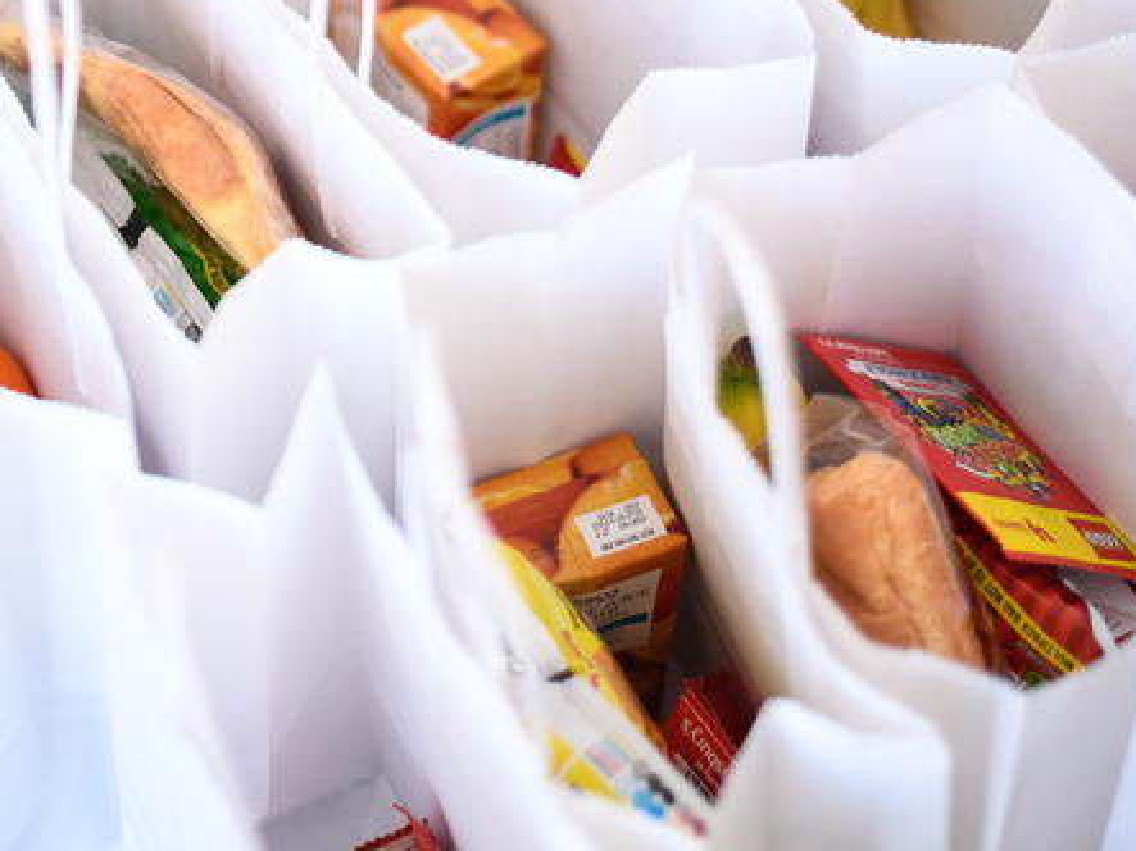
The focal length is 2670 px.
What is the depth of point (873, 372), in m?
1.040
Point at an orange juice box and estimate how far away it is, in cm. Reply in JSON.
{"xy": [601, 547], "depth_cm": 100.9}
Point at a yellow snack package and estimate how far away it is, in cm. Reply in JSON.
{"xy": [596, 713], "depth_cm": 92.4}
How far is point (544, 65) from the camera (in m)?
1.269
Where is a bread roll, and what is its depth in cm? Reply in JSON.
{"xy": [178, 147], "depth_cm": 106.1}
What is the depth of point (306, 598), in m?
0.987
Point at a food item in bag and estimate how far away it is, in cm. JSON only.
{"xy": [980, 457], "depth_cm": 101.9}
